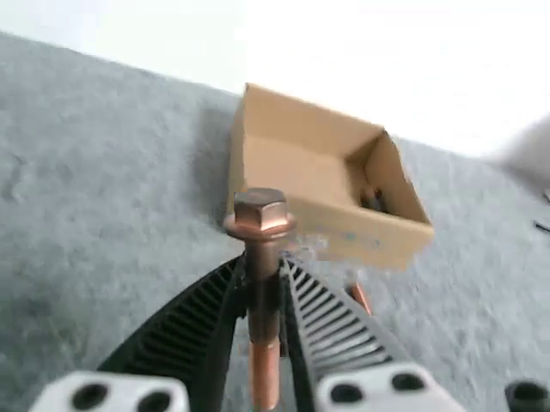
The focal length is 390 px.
Question: Does the copper bolt at pixel (260,217) appear closer to the camera than the spot at (65,24) in this picture? Write 1 for yes and 0 for no.
Answer: 1

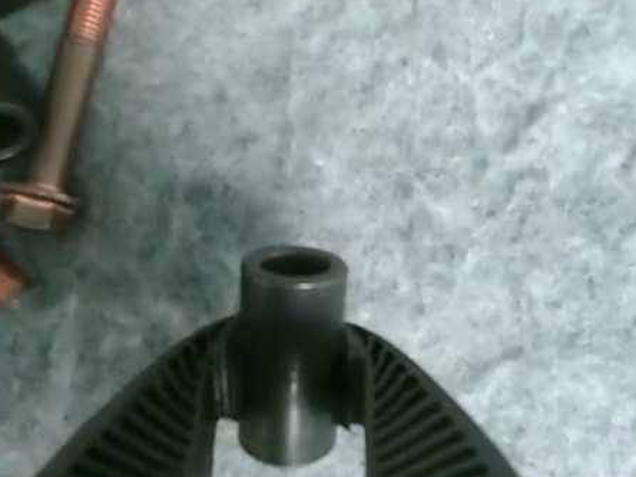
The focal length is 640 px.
Question: Does the spot at (387,201) appear closer to the camera than the dark sleeve at pixel (295,288) in this picture? Write 1 for yes and 0 for no.
Answer: 0

